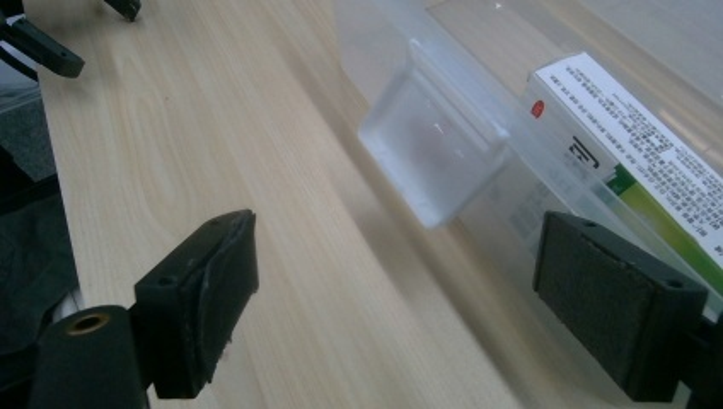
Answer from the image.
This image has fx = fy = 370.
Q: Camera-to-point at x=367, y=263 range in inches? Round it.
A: Around 9 inches.
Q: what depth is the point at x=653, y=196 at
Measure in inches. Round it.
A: Around 5 inches.
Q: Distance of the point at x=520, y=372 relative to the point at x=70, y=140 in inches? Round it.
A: Around 13 inches.
